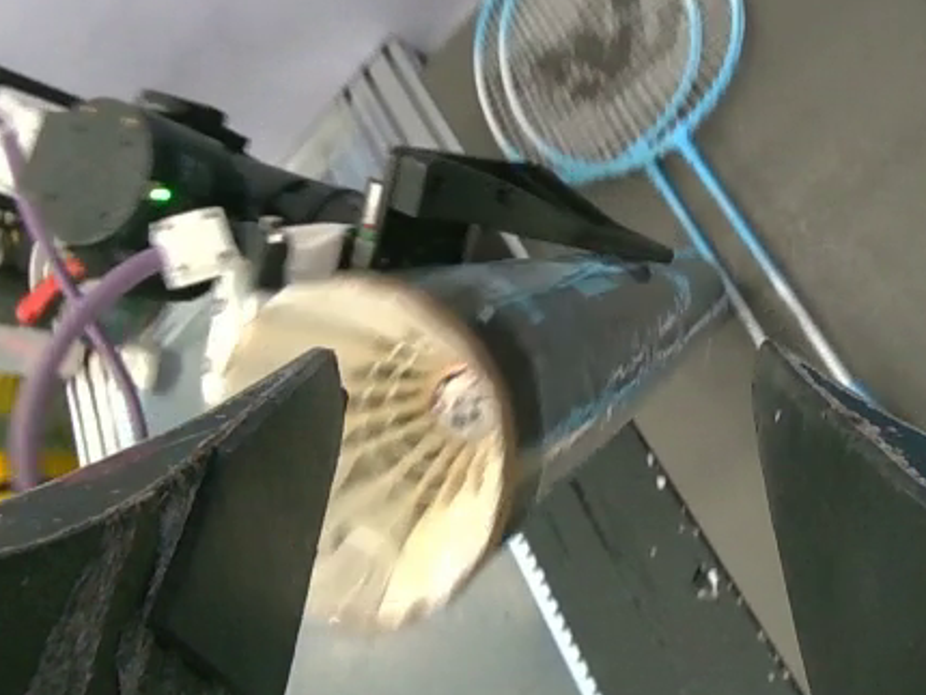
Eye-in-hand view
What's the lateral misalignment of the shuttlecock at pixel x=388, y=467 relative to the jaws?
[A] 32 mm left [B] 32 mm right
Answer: [A] 32 mm left
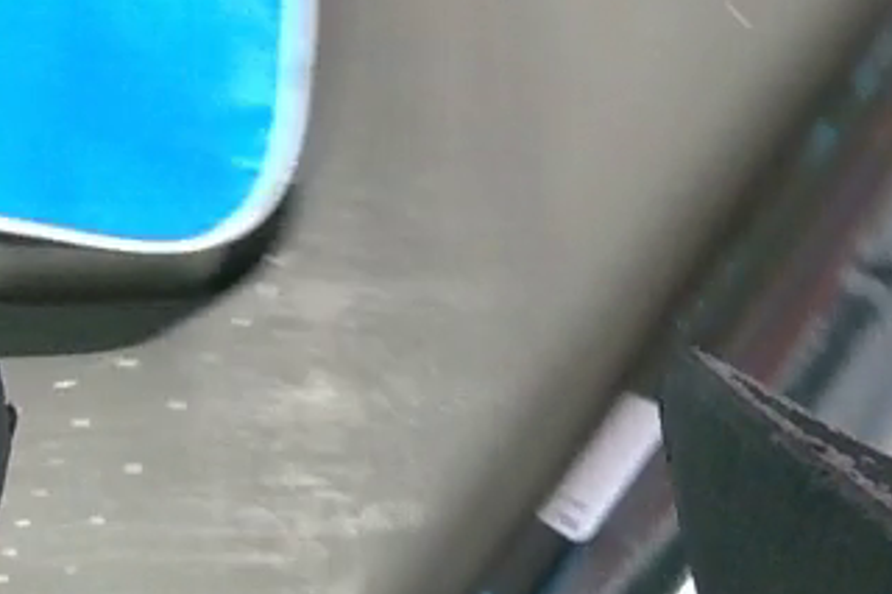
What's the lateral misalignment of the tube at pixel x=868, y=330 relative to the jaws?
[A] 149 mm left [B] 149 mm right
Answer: [B] 149 mm right
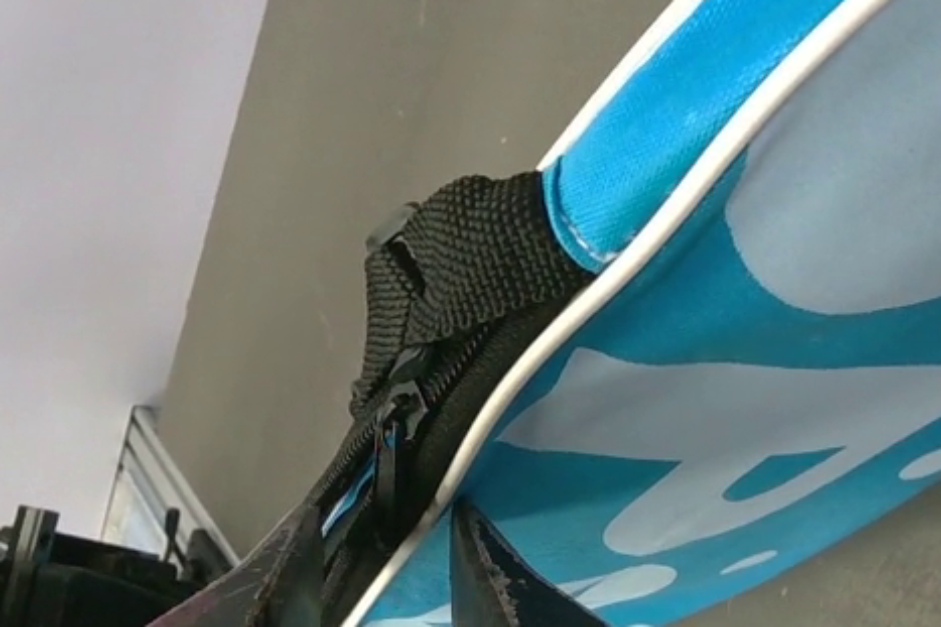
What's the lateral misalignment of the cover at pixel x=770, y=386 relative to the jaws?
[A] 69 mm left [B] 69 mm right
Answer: [B] 69 mm right
